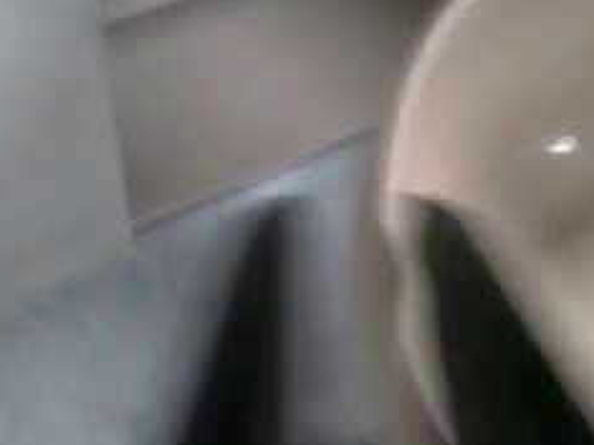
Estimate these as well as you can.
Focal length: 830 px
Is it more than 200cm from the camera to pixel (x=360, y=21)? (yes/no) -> no
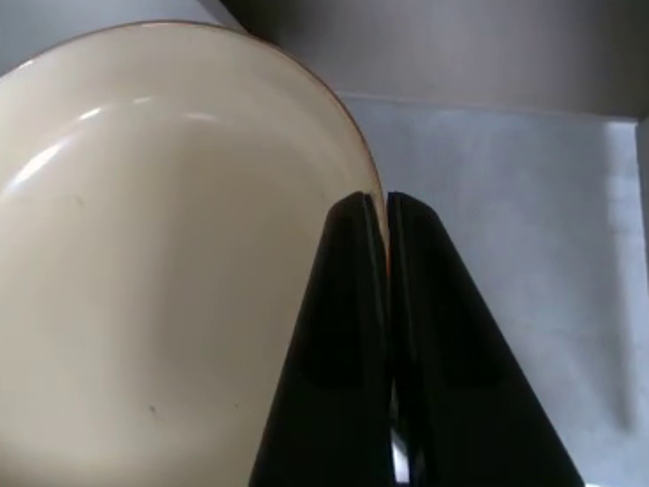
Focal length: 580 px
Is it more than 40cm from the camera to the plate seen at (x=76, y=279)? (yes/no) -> no
